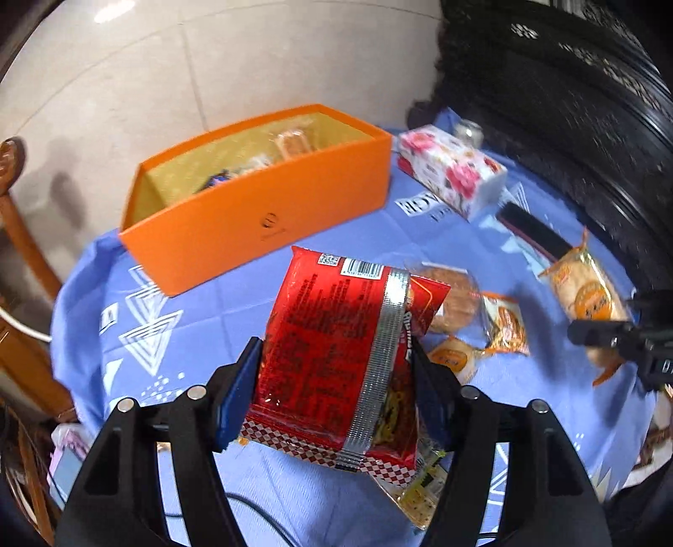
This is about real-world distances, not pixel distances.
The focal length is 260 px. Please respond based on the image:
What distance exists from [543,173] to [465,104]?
23.8 centimetres

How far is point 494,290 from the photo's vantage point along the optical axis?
270 millimetres

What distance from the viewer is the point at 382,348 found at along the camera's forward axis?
0.337 ft

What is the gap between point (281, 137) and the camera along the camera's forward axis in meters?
0.401

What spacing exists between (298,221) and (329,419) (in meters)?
0.256

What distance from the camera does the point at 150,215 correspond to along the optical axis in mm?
293

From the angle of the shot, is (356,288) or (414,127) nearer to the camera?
(356,288)

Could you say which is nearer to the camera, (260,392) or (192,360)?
(260,392)

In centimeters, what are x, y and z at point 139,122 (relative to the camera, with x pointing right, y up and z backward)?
(-30.7, 24.5, -26.6)

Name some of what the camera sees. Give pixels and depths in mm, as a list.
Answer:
- open orange box (269,211): 276 mm
- red instant-noodle packet (337,358): 102 mm
- blue tablecloth (210,320): 267 mm

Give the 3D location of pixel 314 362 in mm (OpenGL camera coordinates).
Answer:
(-8, -35, -102)

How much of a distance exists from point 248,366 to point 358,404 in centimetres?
4.6

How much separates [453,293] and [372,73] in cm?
45.3

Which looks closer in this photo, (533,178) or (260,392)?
(260,392)

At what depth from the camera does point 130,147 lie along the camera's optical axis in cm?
28.4

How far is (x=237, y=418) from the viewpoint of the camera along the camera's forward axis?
0.247 ft

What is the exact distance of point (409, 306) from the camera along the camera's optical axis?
0.404 ft

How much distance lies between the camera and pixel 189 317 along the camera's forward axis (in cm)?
27.0
